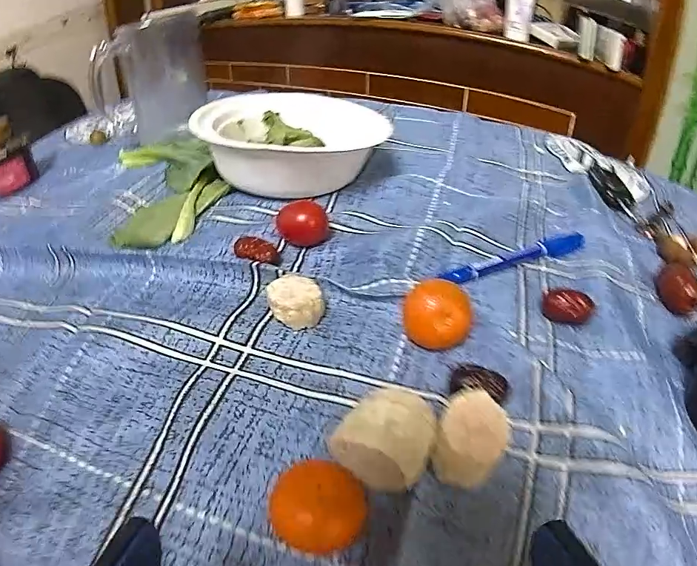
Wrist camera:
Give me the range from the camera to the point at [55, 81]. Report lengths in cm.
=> 110.7
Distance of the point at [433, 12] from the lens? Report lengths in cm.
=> 85.1
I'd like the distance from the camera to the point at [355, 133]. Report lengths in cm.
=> 36.0
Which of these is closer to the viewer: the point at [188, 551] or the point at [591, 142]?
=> point at [188, 551]
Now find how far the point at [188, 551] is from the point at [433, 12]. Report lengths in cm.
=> 102.3
